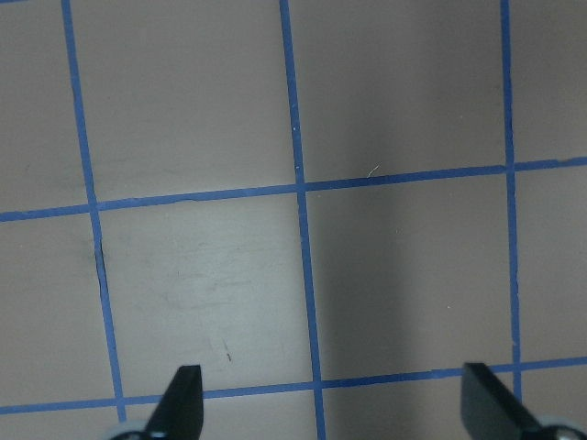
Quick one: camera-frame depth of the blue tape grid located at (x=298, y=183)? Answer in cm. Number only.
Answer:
48.9
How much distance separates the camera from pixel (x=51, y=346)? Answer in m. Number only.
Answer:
0.509
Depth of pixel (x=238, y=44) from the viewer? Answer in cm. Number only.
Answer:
47.3
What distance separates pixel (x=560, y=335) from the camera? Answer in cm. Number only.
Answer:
50.6
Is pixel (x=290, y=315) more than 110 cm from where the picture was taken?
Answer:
no
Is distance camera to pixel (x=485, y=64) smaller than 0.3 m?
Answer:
no
